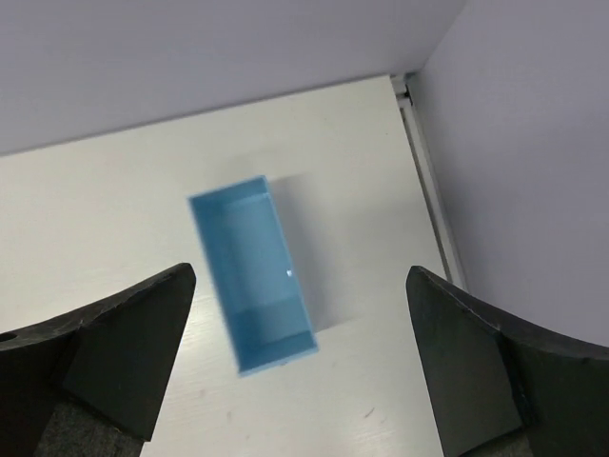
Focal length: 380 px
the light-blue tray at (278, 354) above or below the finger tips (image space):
Below
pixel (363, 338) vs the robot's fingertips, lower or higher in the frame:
Lower
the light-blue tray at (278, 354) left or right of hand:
Left
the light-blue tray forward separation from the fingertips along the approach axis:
5.1 cm
